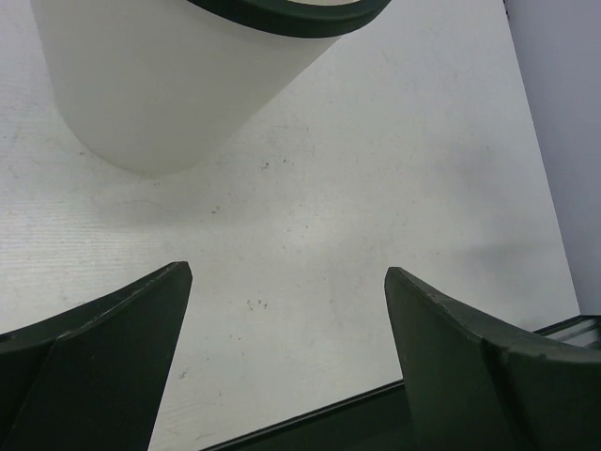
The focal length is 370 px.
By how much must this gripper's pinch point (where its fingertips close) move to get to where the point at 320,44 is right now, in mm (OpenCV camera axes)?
(15, -101, 18)

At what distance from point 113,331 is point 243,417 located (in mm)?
297

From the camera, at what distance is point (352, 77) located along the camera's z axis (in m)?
0.506

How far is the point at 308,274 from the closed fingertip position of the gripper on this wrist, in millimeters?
264

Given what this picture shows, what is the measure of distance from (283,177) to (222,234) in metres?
0.100

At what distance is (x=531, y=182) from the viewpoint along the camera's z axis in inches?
27.53

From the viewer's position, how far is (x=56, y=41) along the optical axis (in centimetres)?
20.4

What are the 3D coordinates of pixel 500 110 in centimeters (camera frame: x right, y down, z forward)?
(38.4, -22.6, 69.4)

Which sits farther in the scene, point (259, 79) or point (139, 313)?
point (259, 79)

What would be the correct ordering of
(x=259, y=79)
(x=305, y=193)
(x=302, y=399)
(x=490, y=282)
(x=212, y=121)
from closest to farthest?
(x=259, y=79), (x=212, y=121), (x=302, y=399), (x=305, y=193), (x=490, y=282)

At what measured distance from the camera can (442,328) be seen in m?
0.091

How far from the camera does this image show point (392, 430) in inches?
16.76

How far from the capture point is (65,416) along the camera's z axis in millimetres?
72

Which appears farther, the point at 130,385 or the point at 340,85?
the point at 340,85

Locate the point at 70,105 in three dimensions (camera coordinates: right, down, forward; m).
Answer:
(-0.169, -0.092, 0.271)

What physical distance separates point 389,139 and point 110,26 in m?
0.421

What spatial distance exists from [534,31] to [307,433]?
0.919m

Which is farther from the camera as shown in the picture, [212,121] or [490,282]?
[490,282]

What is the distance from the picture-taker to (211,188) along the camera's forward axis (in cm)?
37.3

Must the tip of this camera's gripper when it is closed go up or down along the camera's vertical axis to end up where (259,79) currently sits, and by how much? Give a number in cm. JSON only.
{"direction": "up", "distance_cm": 9.3}

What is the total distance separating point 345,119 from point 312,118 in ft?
0.172

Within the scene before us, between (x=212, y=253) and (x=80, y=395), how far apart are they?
0.287m

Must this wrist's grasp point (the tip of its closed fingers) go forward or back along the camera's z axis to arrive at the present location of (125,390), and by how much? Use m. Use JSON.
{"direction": "back", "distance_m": 0.053}

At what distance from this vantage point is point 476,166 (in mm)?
616

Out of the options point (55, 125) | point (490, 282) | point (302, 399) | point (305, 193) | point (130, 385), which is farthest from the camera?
point (490, 282)

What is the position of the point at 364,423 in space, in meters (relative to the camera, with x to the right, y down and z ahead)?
(0.074, 0.216, 0.409)

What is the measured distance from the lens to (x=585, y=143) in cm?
72.5
